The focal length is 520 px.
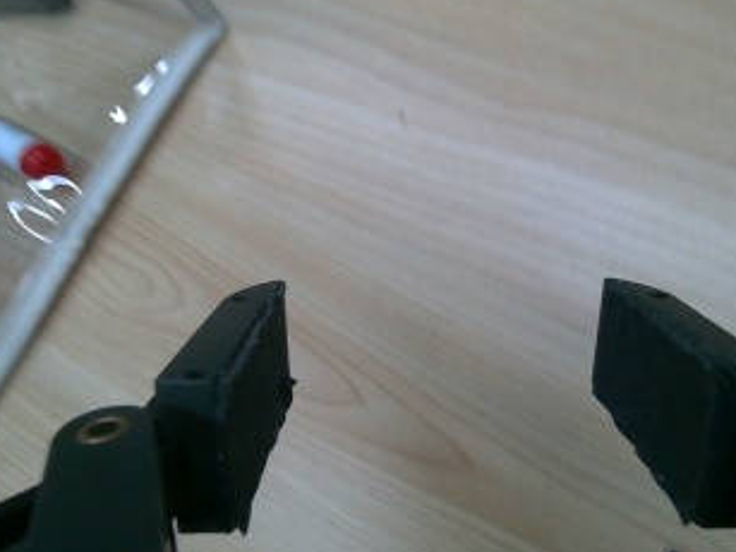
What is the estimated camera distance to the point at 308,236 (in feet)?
0.64

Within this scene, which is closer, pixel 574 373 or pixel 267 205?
pixel 574 373

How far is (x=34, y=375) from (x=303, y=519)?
0.374 ft

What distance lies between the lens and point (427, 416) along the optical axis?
16.8 cm

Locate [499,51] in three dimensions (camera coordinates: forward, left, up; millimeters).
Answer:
(204, -53, 89)

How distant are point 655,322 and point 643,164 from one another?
0.12 m

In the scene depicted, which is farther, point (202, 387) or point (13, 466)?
point (13, 466)

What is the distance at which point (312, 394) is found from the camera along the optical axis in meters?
0.18

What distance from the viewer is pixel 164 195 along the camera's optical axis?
210mm

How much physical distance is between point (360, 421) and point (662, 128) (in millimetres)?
149

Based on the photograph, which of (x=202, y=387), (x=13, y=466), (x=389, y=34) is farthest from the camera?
(x=389, y=34)

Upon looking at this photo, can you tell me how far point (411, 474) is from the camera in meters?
0.16

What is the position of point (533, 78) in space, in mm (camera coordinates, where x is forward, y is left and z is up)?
(198, -64, 76)

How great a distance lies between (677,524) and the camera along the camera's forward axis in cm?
14.6

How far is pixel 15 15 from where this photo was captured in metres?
0.25

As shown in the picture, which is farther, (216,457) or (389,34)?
(389,34)

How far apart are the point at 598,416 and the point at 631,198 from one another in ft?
0.25

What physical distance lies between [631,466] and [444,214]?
0.333 feet

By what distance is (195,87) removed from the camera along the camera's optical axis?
0.735ft

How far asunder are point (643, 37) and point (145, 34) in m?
0.21

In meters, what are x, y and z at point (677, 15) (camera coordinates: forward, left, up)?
(0.196, -0.121, 0.101)

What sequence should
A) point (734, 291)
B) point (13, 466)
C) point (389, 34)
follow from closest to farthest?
point (734, 291) → point (13, 466) → point (389, 34)

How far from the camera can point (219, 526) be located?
0.07m
